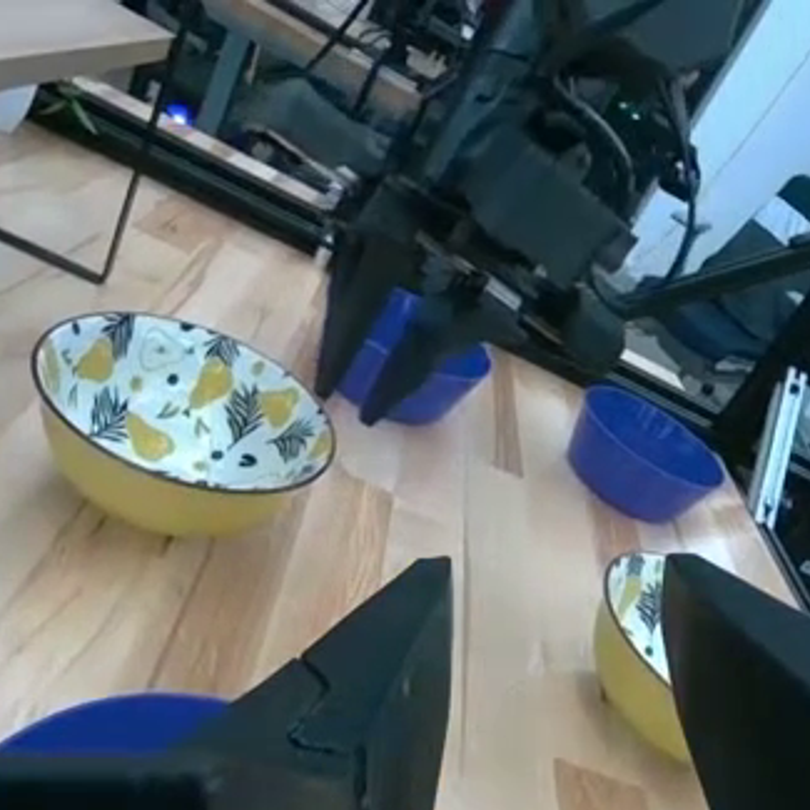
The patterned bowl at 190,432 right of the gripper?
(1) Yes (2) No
(2) No
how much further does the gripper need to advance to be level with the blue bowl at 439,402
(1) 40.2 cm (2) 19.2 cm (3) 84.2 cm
(1) 40.2 cm
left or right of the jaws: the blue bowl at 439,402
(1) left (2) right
(1) left
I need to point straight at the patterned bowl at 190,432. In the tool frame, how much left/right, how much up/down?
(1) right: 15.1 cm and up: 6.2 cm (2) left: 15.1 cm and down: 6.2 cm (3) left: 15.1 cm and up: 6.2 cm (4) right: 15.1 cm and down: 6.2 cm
(2) left: 15.1 cm and down: 6.2 cm
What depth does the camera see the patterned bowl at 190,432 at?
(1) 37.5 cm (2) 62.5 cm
(1) 37.5 cm
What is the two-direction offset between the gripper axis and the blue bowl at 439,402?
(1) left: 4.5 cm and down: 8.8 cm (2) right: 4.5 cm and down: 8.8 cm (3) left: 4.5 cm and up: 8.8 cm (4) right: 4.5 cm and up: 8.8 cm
(1) left: 4.5 cm and down: 8.8 cm
